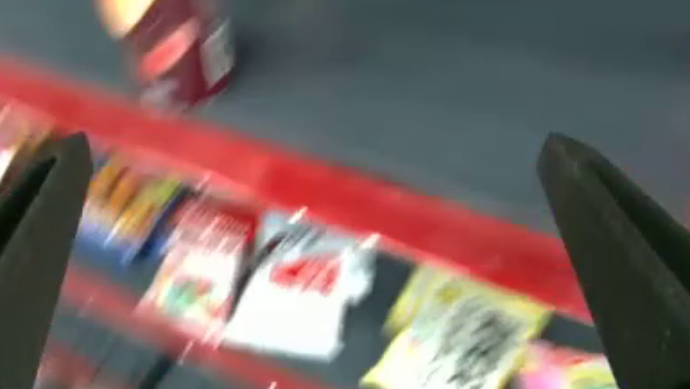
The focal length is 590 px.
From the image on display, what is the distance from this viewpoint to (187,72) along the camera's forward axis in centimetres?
34.1

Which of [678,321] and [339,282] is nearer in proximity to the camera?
[678,321]

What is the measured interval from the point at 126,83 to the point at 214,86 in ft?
0.25

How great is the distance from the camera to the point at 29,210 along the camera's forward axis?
9.2 centimetres

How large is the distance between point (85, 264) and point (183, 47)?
563 mm

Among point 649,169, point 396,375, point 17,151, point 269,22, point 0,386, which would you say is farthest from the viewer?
point 17,151

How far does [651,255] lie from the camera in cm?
9.8

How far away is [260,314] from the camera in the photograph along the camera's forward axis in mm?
725

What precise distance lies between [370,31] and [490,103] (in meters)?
0.10

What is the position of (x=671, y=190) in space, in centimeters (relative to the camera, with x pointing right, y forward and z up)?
(16.4, 32.3, 0.2)

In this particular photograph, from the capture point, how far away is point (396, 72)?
385 millimetres

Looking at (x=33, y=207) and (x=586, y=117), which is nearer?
(x=33, y=207)

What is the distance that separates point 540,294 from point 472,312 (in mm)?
405

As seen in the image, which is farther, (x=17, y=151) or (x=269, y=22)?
(x=17, y=151)

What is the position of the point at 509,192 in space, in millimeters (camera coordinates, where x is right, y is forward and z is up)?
(86, 325, 1)

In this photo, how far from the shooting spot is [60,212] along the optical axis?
10.4 cm

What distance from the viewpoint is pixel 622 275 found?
10.2cm

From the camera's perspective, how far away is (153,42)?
12.54 inches

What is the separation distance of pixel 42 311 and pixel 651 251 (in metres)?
0.10

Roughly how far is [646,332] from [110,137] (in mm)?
380

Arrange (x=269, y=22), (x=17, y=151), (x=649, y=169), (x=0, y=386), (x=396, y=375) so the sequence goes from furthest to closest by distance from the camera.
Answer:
(x=17, y=151) > (x=396, y=375) > (x=269, y=22) > (x=649, y=169) > (x=0, y=386)

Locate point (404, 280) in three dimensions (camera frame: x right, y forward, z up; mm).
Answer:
(72, 759, -108)

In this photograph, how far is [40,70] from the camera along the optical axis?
1.340 feet
